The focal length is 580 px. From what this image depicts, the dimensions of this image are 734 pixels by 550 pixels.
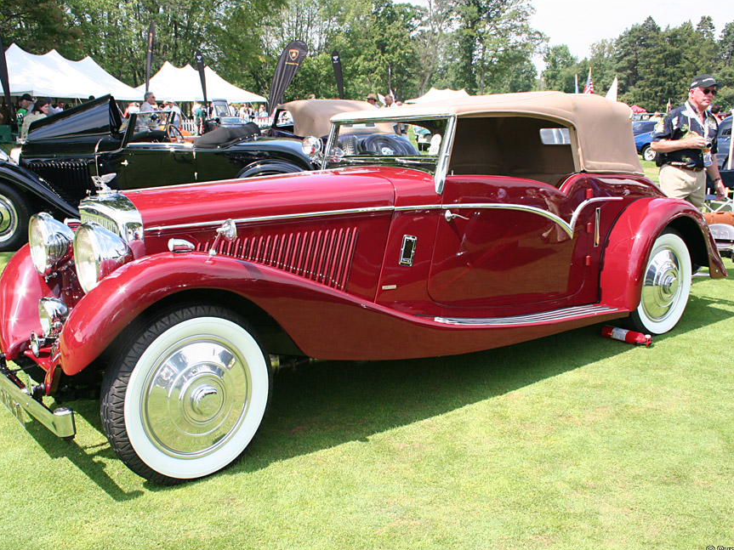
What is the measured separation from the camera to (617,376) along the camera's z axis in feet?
12.6

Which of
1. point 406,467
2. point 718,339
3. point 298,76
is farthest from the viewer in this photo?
point 298,76

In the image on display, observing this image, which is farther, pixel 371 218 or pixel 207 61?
pixel 207 61

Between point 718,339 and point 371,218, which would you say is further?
point 718,339

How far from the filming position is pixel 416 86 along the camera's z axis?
6996 centimetres

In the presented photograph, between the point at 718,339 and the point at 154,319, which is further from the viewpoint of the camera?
the point at 718,339

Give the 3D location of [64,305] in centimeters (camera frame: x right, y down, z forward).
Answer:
(-152, 15, 288)

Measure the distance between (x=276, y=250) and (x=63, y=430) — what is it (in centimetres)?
126

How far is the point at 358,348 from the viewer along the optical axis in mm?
3024

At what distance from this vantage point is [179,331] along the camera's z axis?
2472mm

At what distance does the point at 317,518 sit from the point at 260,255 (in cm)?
127

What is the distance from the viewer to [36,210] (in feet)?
24.6

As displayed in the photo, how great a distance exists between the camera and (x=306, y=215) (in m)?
3.01

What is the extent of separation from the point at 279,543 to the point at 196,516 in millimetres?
396

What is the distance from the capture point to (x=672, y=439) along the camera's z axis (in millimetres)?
3048

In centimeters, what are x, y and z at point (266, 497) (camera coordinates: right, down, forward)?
(-43, 96, 251)

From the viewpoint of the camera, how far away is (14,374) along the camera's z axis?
109 inches

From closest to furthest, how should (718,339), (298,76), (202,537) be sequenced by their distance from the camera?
(202,537), (718,339), (298,76)

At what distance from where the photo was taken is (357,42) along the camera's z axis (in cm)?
5758

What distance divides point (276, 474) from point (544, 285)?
7.21 feet

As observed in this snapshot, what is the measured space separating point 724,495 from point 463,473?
1.12 m

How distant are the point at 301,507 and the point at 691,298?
469 cm

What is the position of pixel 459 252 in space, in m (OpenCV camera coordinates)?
(0.54, -0.13, 3.43)
